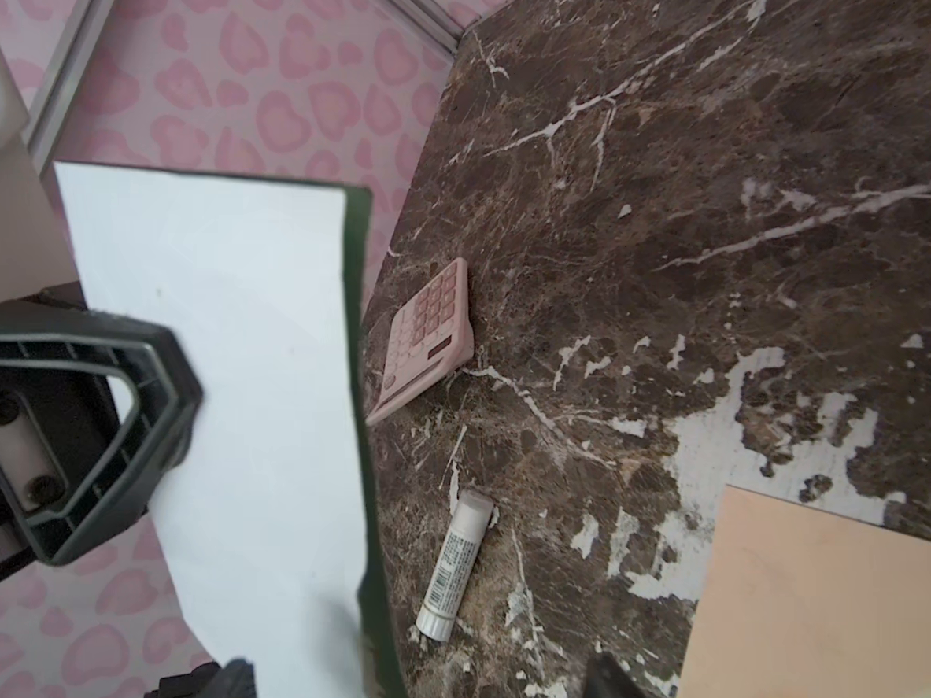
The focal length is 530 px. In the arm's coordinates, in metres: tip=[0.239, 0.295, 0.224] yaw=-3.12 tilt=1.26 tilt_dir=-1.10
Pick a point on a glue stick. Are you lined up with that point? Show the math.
Glue stick: pixel (474, 507)
Going straight down, the gripper lands at: (409, 642)
Error right in the image ≈ -0.194 m, after correcting for the viewing angle (in raw pixels, the point is right of the landing spot)
Error up in the image ≈ 0.099 m
Image right, in the arm's axes = (cos(yaw), sin(yaw)) = (cos(-3.12), sin(-3.12)) = (-1.000, -0.022)
Image up, in the arm's axes = (-sin(yaw), cos(yaw)) = (0.022, -1.000)
Move = error right × image right + error up × image up = -0.194 × (-1.000, -0.022) + 0.099 × (0.022, -1.000) = (0.196, -0.095) m
Goal = tip + move = (0.239, 0.295) + (0.196, -0.095) = (0.435, 0.200) m
Distance to move = √(0.196² + (-0.095)²) = 0.218 m
Lined up (within 0.02 m)? 0.218 ≥ 0.02, so no
